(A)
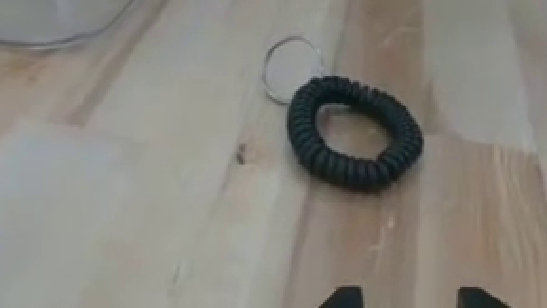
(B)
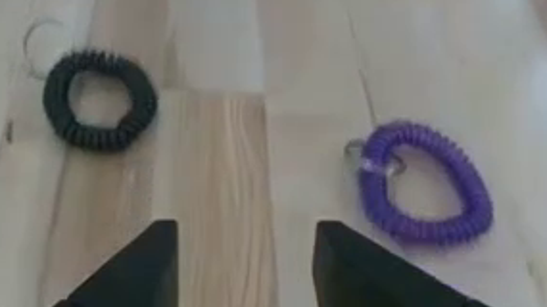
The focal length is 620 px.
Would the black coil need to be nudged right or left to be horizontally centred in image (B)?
right

